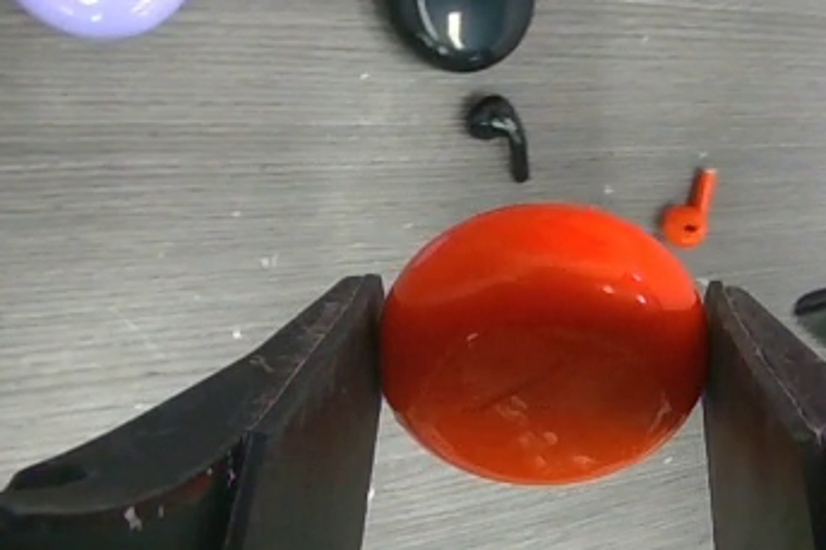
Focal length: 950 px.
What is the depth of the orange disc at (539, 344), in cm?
13.3
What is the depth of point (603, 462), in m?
0.141
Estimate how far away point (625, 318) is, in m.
0.126
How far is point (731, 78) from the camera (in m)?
0.361
